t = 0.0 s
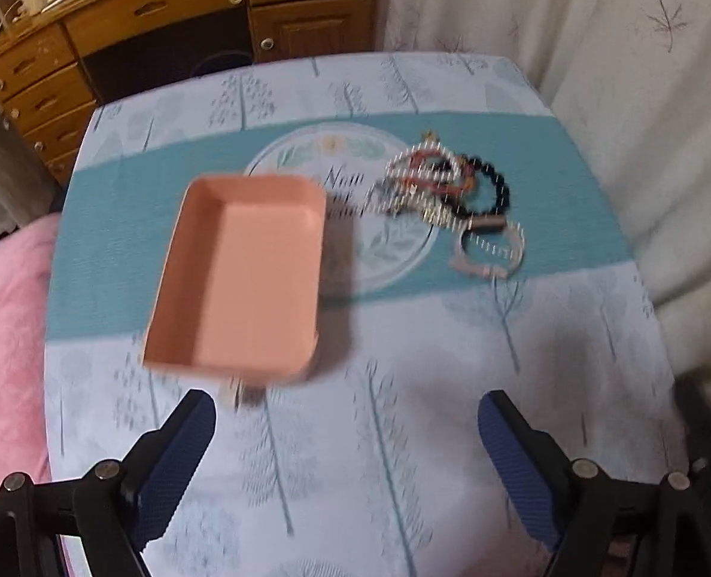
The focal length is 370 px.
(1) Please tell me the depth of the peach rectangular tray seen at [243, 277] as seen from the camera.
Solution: About 14.5 inches from the camera.
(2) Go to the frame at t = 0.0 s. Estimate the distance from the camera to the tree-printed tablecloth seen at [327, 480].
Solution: Maybe 11.4 inches.
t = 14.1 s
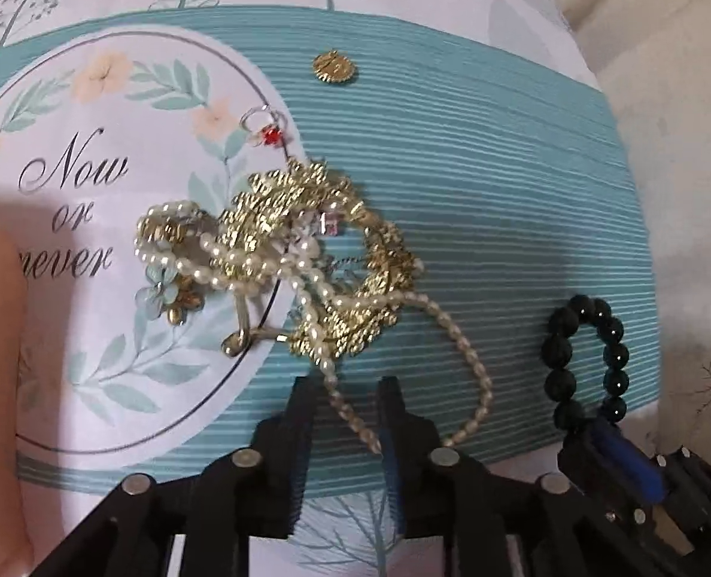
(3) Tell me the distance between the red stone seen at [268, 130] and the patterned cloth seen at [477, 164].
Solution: 4.0 inches
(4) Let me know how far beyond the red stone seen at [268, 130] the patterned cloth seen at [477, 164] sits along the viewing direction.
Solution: Looks like 0.9 inches.
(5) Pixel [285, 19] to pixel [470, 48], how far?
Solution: 4.4 inches
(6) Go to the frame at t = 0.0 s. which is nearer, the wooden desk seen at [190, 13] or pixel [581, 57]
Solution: That's pixel [581, 57].
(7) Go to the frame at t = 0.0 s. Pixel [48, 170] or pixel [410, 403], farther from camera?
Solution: I'd go with pixel [48, 170].
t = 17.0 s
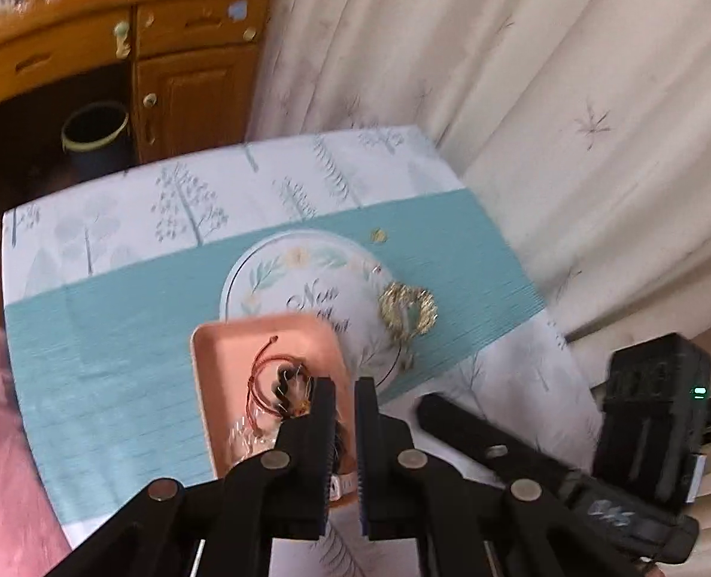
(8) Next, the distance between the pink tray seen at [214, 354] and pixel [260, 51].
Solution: Around 38.2 inches, point to point.
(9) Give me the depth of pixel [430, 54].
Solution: Maybe 23.5 inches.
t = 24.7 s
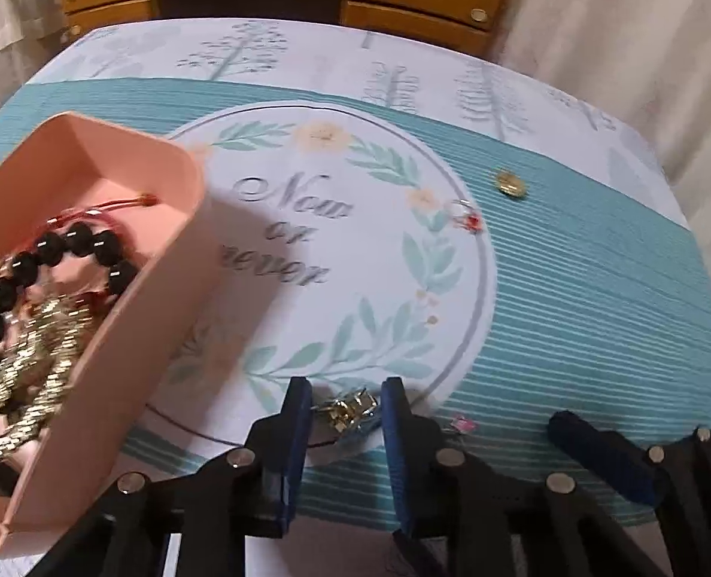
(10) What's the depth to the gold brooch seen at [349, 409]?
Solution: Roughly 5.1 inches from the viewpoint.
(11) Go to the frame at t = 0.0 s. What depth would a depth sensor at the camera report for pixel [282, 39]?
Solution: 39.3 inches, roughly.
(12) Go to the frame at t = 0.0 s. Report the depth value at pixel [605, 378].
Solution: Its depth is about 13.0 inches.
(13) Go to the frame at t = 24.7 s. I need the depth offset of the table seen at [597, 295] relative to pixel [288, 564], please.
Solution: It's 3.0 inches deeper.
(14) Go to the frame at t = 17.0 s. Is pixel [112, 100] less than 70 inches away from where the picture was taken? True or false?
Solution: True
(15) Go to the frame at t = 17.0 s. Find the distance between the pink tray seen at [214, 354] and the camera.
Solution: It's about 13.8 inches away.
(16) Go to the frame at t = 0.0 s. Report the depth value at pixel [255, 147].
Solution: It's roughly 16.7 inches from the lens.
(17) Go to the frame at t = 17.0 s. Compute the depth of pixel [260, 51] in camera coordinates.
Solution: It's roughly 35.8 inches from the lens.
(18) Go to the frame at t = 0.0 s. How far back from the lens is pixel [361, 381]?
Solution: 12.8 inches or so.
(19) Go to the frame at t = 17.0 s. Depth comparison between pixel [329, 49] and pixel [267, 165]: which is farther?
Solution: Pixel [329, 49] is further.
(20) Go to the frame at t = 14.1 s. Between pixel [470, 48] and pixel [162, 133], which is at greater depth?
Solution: Farther: pixel [470, 48]
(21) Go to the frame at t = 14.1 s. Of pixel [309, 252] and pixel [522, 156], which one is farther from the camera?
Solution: I'd go with pixel [522, 156].
